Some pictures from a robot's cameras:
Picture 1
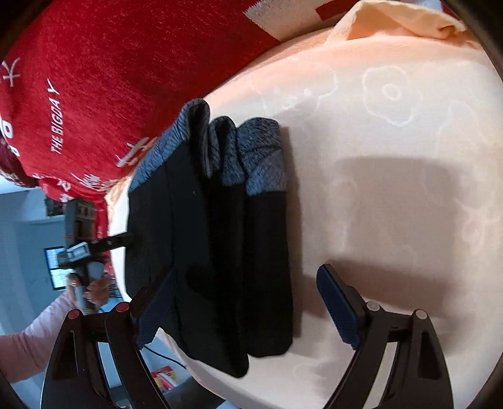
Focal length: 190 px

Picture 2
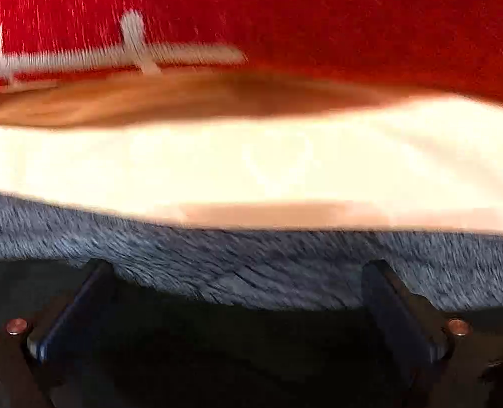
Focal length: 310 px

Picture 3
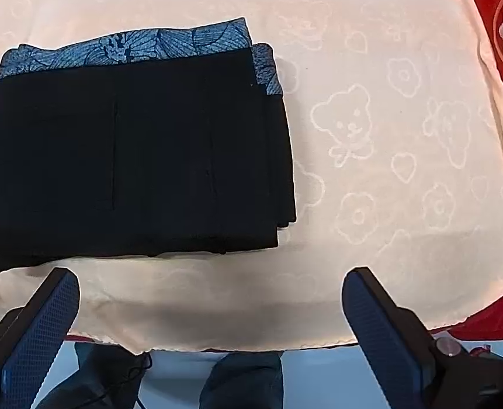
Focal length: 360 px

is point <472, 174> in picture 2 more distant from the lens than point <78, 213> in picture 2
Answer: Nope
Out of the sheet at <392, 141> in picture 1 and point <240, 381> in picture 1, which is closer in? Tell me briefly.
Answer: The sheet at <392, 141> in picture 1, I think.
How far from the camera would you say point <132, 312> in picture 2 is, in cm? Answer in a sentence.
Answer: The depth is 13.7 cm.
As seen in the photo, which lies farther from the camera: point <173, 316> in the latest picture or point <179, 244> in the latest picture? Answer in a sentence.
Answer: It's point <173, 316> in the latest picture.
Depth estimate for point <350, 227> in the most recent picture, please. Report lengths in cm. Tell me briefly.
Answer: 35.3 cm, roughly.
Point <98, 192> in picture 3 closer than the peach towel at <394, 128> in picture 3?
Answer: Yep
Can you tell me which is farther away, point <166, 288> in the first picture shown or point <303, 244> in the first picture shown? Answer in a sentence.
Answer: The more distant is point <303, 244> in the first picture shown.
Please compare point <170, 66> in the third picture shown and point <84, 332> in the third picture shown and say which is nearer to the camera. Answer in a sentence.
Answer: That's point <170, 66> in the third picture shown.
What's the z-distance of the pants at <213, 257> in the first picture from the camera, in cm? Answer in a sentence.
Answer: The camera is 11.3 cm from the pants at <213, 257> in the first picture.
